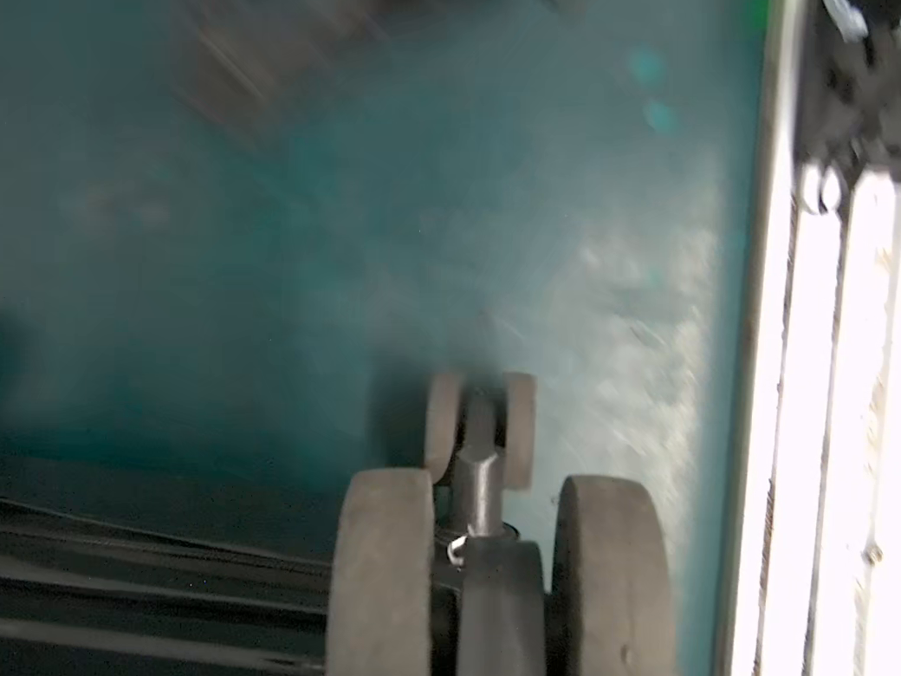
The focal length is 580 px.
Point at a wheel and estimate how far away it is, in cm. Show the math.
Pixel: (632, 583)
Edges: (566, 665), (675, 666)
Apparent size = sqrt((675 - 566)^2 + (666 - 665)^2) = 109 px
Real size: about 1.4 cm
Depth = focal length * real size / apparent size = 580 * 1.4 / 109 = 7.4 cm
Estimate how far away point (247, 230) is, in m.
0.324
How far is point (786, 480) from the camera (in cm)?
34.1
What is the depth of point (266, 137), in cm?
32.4
